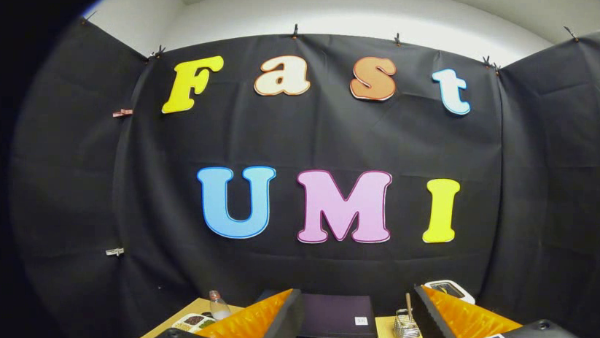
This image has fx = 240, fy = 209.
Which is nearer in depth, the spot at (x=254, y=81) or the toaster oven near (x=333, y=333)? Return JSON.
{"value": "toaster oven near (x=333, y=333)"}
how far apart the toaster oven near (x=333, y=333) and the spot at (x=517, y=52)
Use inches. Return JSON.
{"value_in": 75.4}
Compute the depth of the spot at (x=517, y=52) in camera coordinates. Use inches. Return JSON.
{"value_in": 32.2}
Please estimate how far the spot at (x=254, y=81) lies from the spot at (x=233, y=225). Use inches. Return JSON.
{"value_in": 27.4}
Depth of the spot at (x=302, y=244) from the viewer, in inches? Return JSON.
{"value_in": 34.3}
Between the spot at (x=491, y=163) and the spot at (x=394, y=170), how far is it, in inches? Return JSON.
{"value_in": 19.6}
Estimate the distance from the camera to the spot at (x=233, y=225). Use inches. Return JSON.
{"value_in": 35.8}
